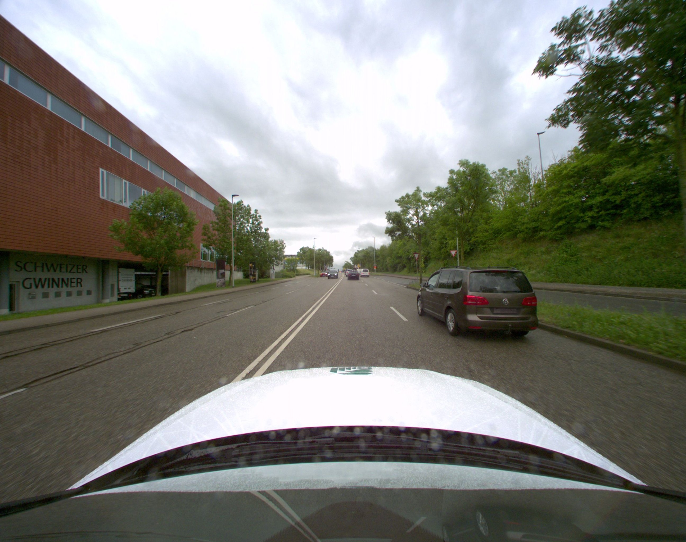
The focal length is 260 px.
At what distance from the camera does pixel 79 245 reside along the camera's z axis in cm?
1983

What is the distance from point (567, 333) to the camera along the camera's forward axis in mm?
5852

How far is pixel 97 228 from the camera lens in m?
21.4

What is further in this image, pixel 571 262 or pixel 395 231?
pixel 395 231

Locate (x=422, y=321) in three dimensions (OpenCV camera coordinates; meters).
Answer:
(2.21, 1.53, 7.65)

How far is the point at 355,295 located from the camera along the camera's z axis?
52.0ft

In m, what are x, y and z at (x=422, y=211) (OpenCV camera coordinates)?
(5.91, -4.53, 20.40)

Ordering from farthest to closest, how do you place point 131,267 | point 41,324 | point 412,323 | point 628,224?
1. point 131,267
2. point 628,224
3. point 41,324
4. point 412,323

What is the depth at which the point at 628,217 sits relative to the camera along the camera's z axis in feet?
48.5

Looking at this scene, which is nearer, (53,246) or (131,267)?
(53,246)

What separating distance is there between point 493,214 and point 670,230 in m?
13.1

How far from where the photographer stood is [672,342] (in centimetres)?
417

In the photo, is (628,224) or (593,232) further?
(593,232)

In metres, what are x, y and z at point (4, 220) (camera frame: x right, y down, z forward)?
(-20.32, -2.84, 15.20)

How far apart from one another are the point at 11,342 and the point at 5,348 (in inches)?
47.9

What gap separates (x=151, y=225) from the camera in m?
20.1

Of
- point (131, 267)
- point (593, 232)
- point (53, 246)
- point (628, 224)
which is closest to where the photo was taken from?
point (628, 224)

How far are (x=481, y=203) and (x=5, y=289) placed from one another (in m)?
28.7

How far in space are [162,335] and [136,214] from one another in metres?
19.3

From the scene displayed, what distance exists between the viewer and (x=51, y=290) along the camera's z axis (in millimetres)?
19646

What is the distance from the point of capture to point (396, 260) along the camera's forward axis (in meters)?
66.2

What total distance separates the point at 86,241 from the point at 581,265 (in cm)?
3556

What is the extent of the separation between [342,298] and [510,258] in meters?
17.4
